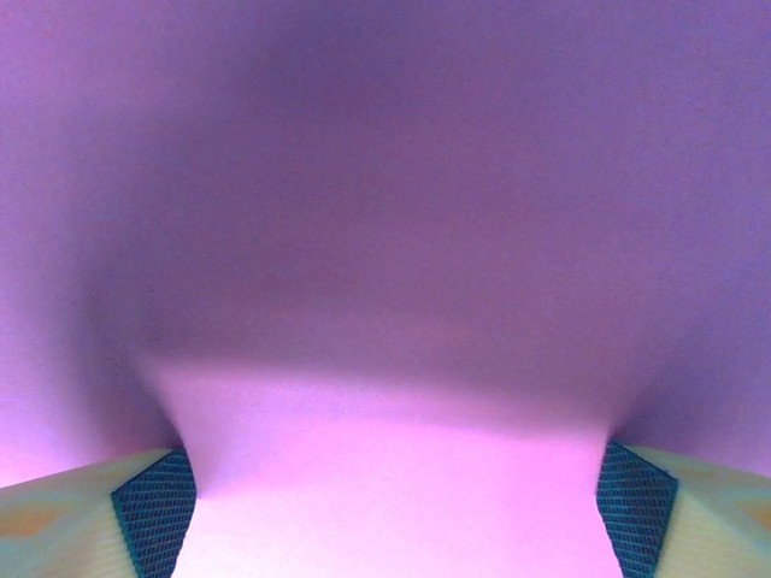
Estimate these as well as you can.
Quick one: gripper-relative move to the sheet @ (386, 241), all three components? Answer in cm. 0.2 to the left; 4.7 up; 0.1 forward
